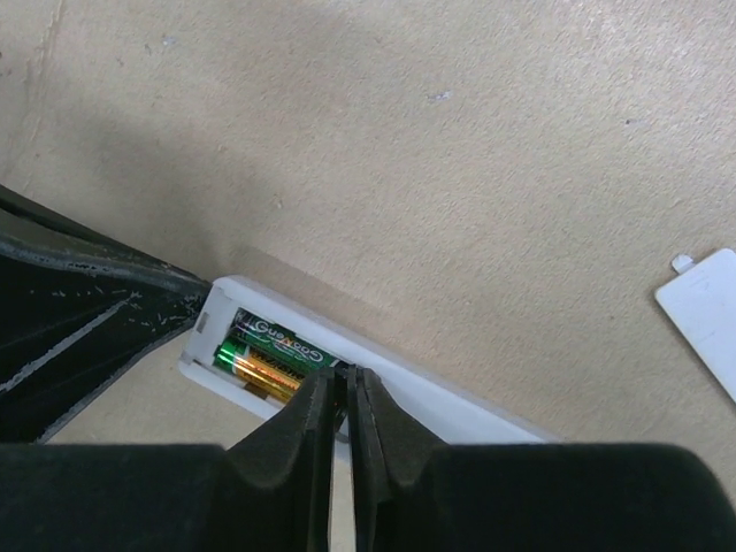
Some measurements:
Question: Along the viewing direction, how far away is the spot at (393, 442)?
Answer: Somewhere near 0.085 m.

Question: Is the spot at (596, 342) more in the foreground than the spot at (320, 378)? Answer yes or no.
Answer: No

Question: I want to know how far the spot at (538, 288) is from the camera.
Answer: Close to 0.158 m.

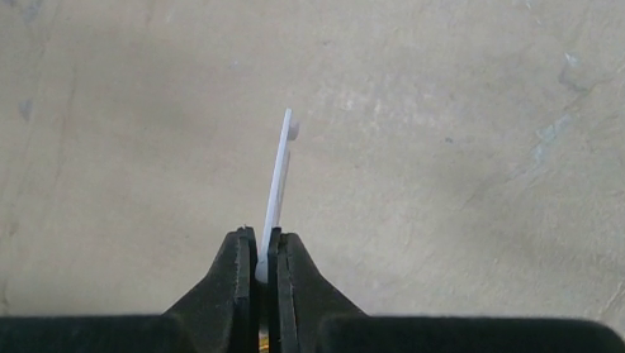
Question: Along the viewing direction, how far away is the spot at (506, 129)?
Answer: Somewhere near 0.214 m.

Question: Is the spot at (581, 313) more in the foreground than the spot at (17, 77)? Answer yes or no.
Answer: Yes

Question: I want to know how far the spot at (476, 49) is from the camera.
Answer: Close to 0.218 m.

